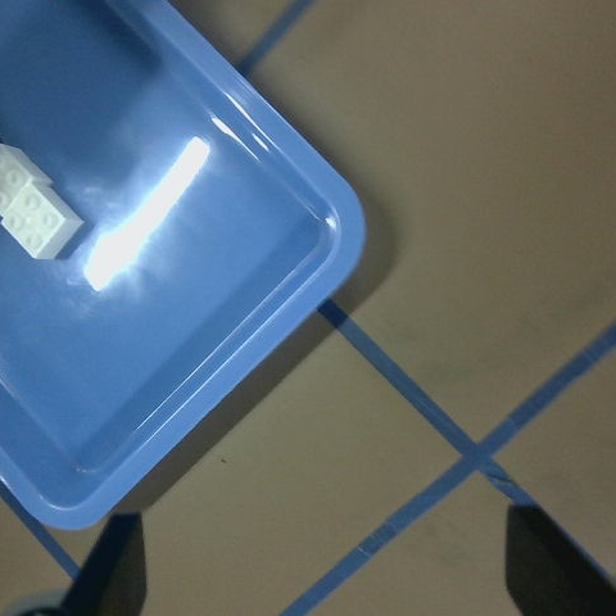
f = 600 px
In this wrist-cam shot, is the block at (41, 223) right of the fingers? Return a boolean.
false

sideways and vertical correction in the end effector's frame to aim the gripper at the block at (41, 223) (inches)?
5.9 in left / 3.4 in up

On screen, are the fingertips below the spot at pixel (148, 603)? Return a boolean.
false

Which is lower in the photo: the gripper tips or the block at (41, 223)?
the gripper tips

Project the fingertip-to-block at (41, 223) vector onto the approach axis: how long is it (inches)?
around 7.9 in

